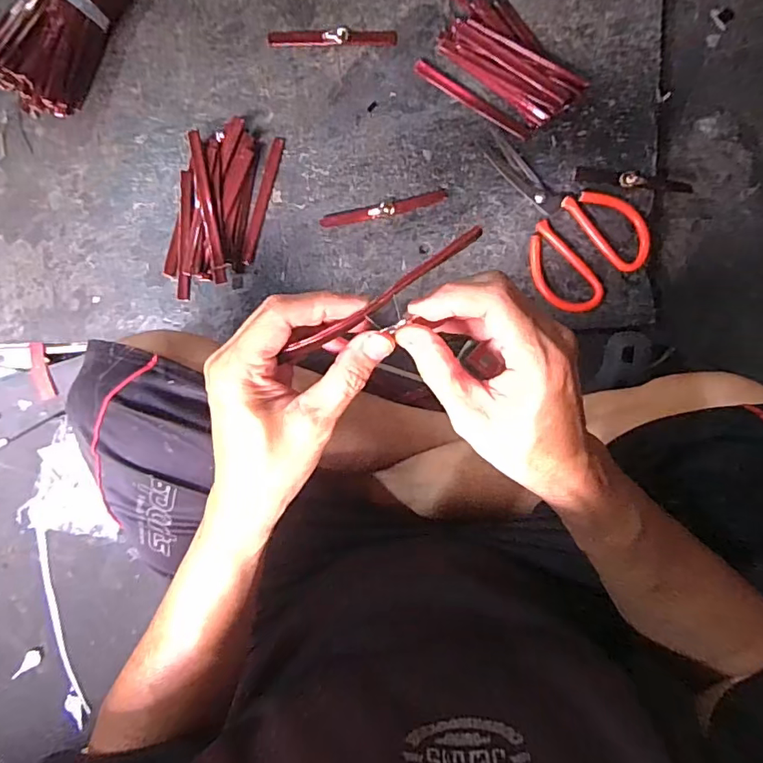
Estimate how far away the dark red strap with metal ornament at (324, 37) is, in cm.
57.9
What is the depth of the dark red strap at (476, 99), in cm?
57.5
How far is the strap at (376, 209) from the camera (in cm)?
59.1
